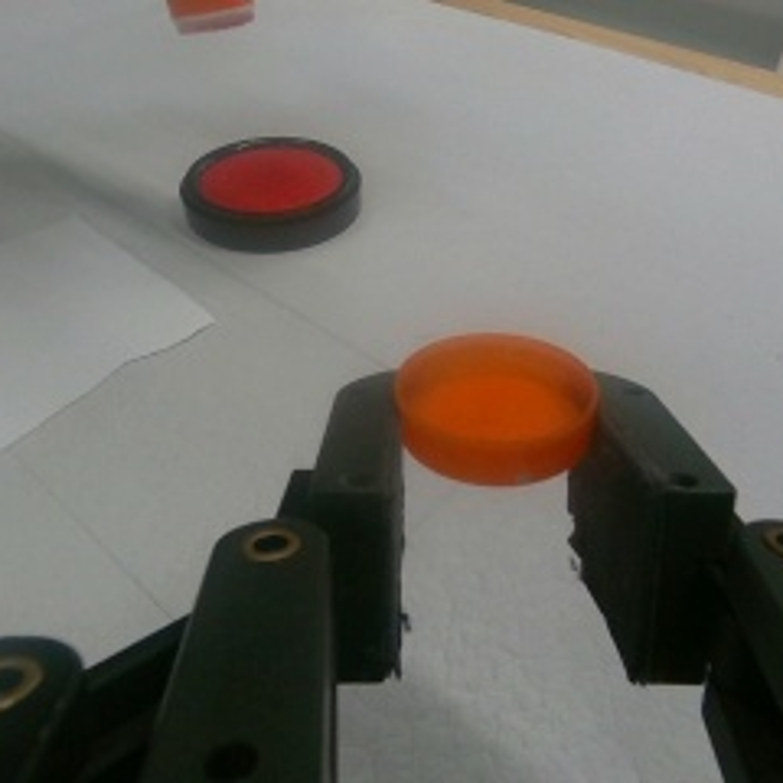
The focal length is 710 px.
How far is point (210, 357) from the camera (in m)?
0.218
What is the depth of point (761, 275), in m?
0.254
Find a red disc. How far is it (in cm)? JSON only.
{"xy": [265, 181], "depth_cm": 27.3}
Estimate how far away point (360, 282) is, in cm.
24.7
